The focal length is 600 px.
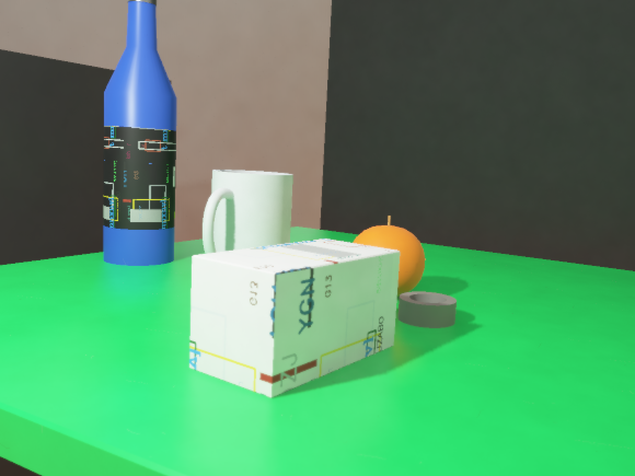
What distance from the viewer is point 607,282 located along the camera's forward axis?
71.2 cm

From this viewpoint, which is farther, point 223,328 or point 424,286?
point 424,286

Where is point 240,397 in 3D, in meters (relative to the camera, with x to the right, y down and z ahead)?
(-0.042, 0.088, 0.339)

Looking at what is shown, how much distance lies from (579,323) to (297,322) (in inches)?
11.85

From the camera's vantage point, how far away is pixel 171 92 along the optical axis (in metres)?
0.688

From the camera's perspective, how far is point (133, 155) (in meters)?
0.669

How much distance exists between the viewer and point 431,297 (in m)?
0.524

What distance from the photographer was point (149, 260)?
691 mm

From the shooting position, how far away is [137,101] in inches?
26.03

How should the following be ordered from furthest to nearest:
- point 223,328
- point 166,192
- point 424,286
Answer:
1. point 166,192
2. point 424,286
3. point 223,328

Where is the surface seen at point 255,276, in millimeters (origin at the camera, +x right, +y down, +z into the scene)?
(-34, 21, 339)

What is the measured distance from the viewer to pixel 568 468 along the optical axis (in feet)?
0.881

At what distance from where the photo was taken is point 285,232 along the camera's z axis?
610 millimetres

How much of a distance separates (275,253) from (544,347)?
0.722ft

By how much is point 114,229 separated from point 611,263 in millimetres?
715

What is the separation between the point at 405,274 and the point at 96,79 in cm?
79.2

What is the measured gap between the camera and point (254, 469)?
0.865ft

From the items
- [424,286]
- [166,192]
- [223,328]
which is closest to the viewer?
[223,328]

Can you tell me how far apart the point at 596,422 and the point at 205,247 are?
0.365 m

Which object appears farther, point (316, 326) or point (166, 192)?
point (166, 192)

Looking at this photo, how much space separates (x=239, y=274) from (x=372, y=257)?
0.097 metres

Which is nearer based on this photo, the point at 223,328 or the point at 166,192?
the point at 223,328

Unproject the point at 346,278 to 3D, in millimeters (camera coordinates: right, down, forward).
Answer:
(18, 25, 380)
